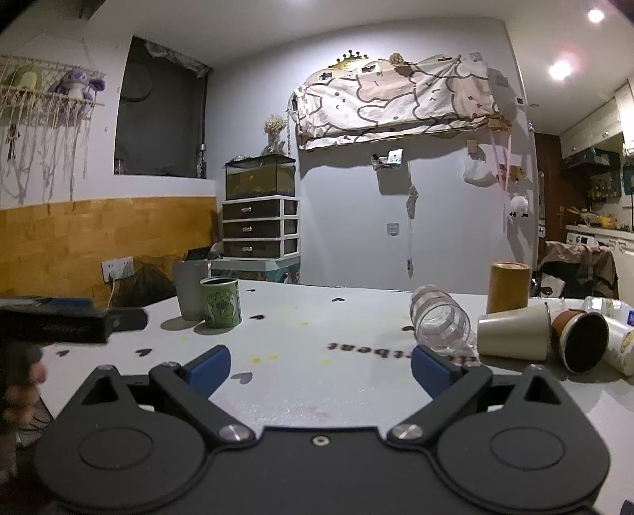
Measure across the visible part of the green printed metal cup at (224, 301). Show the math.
Real size ≈ 6.7 cm
Edges: (202, 304), (239, 300)
Size in pixels = sqrt((239 - 202)^2 + (304 - 300)^2) = 37 px
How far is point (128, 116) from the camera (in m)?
1.046
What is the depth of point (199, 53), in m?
1.257
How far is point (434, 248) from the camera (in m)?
1.216
